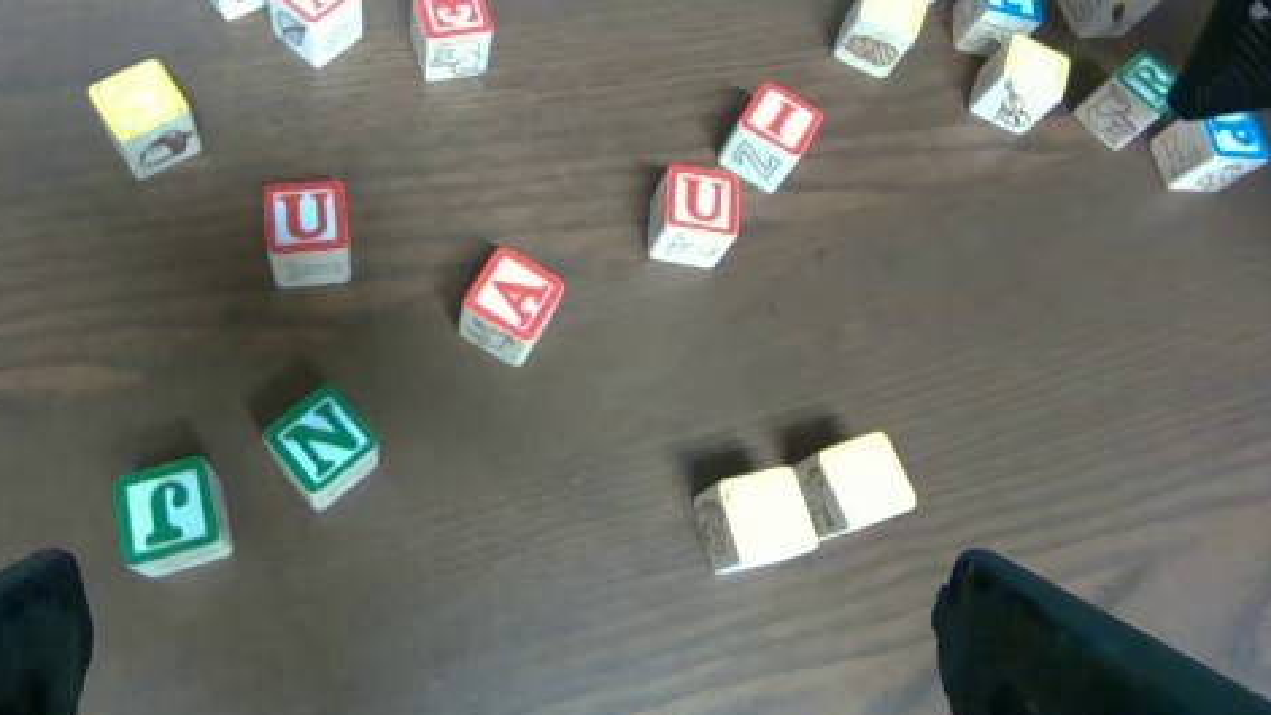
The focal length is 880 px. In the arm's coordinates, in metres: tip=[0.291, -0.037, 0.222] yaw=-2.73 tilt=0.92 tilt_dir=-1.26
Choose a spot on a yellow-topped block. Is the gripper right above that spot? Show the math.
Yellow-topped block: at (136, 98)
Spot straight below the gripper: (413, 683)
Error right in the picture ≈ -0.123 m
Error up in the picture ≈ 0.209 m
Picture right, in the arm's axes = (cos(yaw), sin(yaw)) = (cos(-2.73), sin(-2.73)) = (-0.916, -0.400)
Picture up, in the arm's axes = (-sin(yaw), cos(yaw)) = (0.400, -0.916)
Move = error right × picture right + error up × picture up = -0.123 × (-0.916, -0.400) + 0.209 × (0.400, -0.916) = (0.196, -0.142) m
Goal = tip + move = (0.291, -0.037) + (0.196, -0.142) = (0.487, -0.179) m
Length of the move = √(0.196² + (-0.142)²) = 0.242 m
Lined up (within 0.02 m)? 0.242 ≥ 0.02, so no
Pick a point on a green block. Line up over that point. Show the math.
Green block: at (322, 443)
Spot straight below the gripper: (413, 683)
Error right in the picture ≈ -0.037 m
Error up in the picture ≈ 0.074 m
Picture right, in the arm's axes = (cos(yaw), sin(yaw)) = (cos(-2.73), sin(-2.73)) = (-0.916, -0.400)
Picture up, in the arm's axes = (-sin(yaw), cos(yaw)) = (0.400, -0.916)
Move = error right × picture right + error up × picture up = -0.037 × (-0.916, -0.400) + 0.074 × (0.400, -0.916) = (0.063, -0.053) m
Goal = tip + move = (0.291, -0.037) + (0.063, -0.053) = (0.354, -0.090) m
Length of the move = √(0.063² + (-0.053)²) = 0.082 m
Lined up to begin with (within 0.02 m)? 0.082 ≥ 0.02, so no
